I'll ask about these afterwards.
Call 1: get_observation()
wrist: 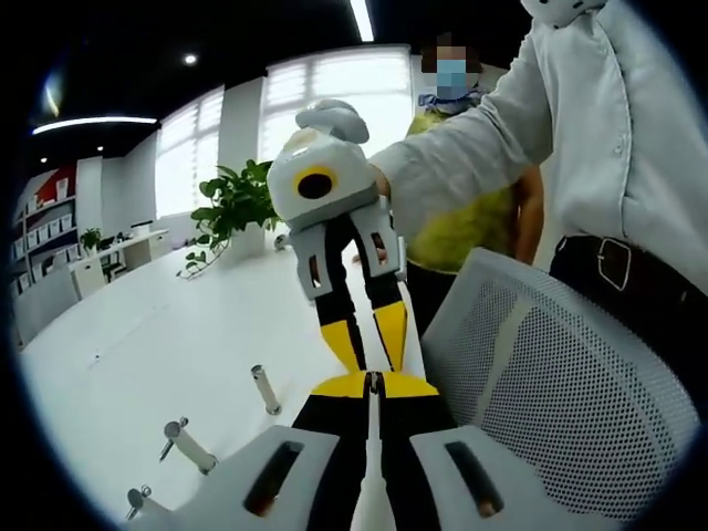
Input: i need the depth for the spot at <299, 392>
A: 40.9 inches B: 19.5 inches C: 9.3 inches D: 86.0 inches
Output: C
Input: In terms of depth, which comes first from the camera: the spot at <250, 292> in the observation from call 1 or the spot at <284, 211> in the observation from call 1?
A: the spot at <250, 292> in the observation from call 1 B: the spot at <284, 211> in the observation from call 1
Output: B
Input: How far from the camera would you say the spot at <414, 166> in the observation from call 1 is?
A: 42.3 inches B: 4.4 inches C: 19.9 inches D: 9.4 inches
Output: D
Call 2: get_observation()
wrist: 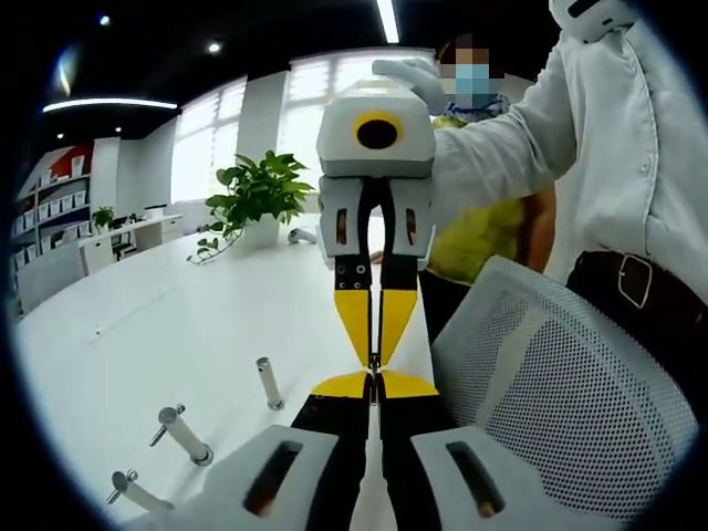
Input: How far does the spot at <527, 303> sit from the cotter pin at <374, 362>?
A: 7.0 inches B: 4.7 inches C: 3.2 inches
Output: A
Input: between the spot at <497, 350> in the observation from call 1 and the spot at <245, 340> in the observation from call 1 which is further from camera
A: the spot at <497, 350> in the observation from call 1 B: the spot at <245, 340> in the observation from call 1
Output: B
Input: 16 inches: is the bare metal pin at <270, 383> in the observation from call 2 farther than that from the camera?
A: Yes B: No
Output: B
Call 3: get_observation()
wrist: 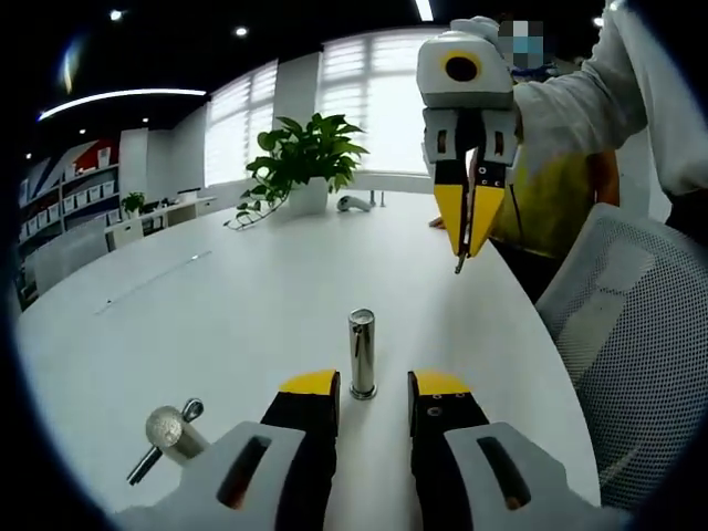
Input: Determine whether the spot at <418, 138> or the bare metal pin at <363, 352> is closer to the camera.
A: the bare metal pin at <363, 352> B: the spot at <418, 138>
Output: A
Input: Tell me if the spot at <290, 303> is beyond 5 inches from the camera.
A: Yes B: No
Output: A
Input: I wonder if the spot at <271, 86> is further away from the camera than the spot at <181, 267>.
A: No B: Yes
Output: B
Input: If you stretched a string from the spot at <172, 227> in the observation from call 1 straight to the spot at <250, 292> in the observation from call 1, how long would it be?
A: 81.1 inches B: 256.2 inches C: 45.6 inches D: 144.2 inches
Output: D
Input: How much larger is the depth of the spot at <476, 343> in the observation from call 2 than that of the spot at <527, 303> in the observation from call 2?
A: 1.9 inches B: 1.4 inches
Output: A
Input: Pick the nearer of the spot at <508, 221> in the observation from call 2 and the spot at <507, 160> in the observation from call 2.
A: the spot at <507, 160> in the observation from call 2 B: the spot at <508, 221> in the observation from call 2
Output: A
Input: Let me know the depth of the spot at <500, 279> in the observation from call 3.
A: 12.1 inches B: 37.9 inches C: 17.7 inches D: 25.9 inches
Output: A
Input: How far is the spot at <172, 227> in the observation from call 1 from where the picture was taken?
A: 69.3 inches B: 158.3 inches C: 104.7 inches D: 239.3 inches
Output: C
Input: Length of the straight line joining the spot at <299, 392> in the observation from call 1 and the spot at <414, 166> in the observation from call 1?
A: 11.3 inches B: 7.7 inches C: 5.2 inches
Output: A
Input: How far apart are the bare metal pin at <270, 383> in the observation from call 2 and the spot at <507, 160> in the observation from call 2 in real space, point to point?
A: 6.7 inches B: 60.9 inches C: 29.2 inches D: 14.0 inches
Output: D
